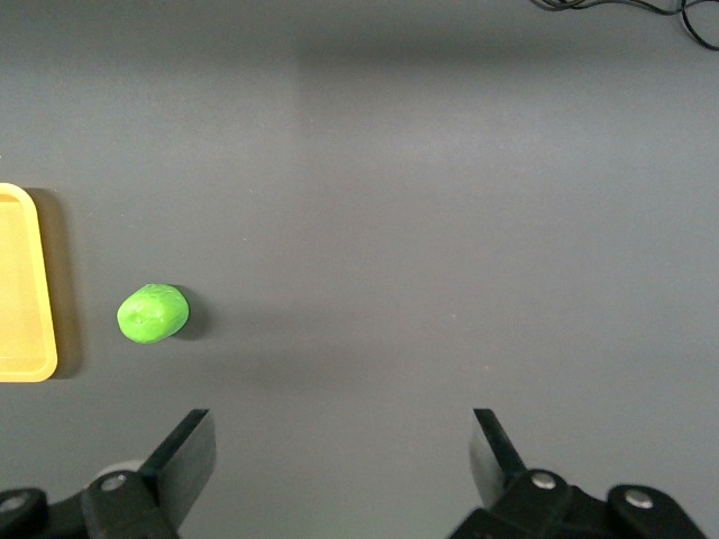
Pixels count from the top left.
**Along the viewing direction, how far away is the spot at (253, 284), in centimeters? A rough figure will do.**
I'd say 58 centimeters.

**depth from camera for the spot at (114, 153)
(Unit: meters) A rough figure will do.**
Looks like 0.56 meters.

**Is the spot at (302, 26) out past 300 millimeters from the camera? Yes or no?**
yes

